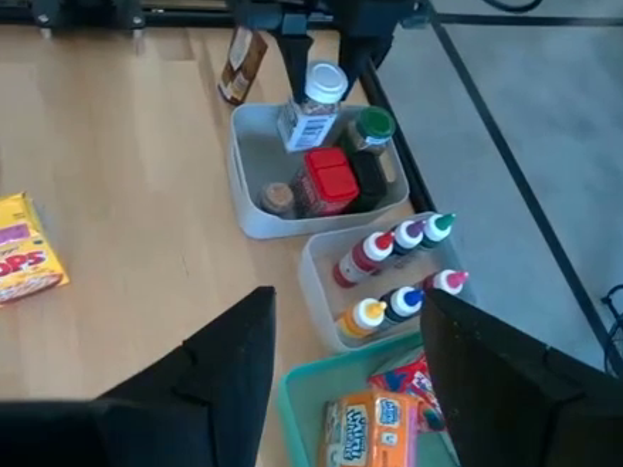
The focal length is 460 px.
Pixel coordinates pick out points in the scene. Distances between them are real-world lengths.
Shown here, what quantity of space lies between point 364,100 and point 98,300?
45.3 centimetres

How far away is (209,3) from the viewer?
0.657 meters

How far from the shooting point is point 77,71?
0.553 metres

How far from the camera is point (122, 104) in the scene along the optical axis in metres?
0.555

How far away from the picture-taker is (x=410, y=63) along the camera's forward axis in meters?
2.056

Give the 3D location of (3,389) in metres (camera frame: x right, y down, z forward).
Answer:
(-0.272, 0.138, 0.403)

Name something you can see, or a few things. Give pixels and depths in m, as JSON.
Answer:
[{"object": "green tray", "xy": [310, 405], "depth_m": 0.475}, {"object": "bottle", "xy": [312, 108], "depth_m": 0.456}]

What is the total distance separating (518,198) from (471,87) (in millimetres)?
576

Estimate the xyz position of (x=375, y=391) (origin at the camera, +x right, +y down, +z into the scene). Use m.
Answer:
(0.054, 0.134, 0.391)

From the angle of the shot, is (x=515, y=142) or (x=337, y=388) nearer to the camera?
(x=337, y=388)

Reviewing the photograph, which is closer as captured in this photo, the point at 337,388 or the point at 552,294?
the point at 337,388

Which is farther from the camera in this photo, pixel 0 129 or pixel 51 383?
pixel 0 129

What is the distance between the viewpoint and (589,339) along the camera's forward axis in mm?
1742

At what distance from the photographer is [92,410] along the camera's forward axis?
3.5 centimetres

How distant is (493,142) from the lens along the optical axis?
6.603ft

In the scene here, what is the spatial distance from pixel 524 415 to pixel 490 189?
77.40 inches

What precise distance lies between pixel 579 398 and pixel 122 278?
47.5cm

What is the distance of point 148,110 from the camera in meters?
0.563
